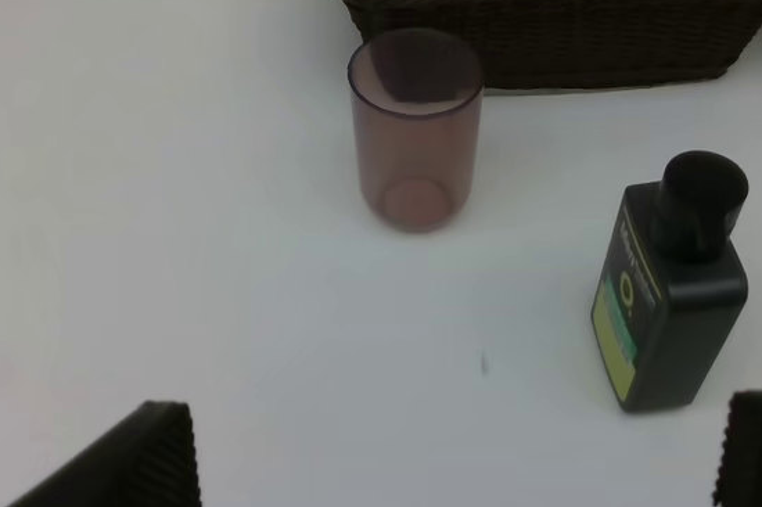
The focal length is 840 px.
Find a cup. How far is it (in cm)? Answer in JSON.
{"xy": [416, 126], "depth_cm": 40.3}
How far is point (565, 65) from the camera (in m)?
0.529
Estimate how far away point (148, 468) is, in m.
0.105
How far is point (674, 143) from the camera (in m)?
0.527
